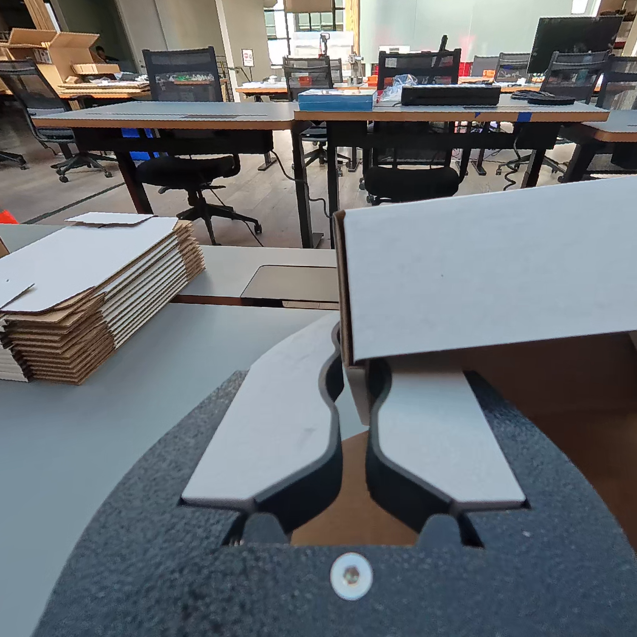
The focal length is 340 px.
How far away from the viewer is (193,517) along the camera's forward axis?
6.0 centimetres

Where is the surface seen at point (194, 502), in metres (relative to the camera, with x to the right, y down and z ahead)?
(-0.022, 0.034, 0.063)

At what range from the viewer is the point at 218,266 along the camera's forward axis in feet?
1.79

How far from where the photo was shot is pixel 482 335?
81 mm

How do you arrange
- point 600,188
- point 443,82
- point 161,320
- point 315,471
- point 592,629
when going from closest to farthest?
point 592,629
point 315,471
point 600,188
point 161,320
point 443,82

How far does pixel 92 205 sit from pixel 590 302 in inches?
156.20

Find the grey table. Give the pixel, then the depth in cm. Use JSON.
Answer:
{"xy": [56, 442], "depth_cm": 29.5}

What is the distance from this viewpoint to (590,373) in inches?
6.83

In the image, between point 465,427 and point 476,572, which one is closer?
point 476,572

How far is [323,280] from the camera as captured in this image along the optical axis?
0.49 metres

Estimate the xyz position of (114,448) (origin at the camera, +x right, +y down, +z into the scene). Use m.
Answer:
(-0.160, 0.105, 0.285)

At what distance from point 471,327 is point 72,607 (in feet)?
0.29

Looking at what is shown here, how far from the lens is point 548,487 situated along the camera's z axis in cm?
5.8

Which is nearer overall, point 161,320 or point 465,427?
point 465,427

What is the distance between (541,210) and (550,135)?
1688 mm

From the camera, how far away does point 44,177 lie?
13.660 ft

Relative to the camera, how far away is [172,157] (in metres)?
2.37

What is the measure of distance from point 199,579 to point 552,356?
19.8cm
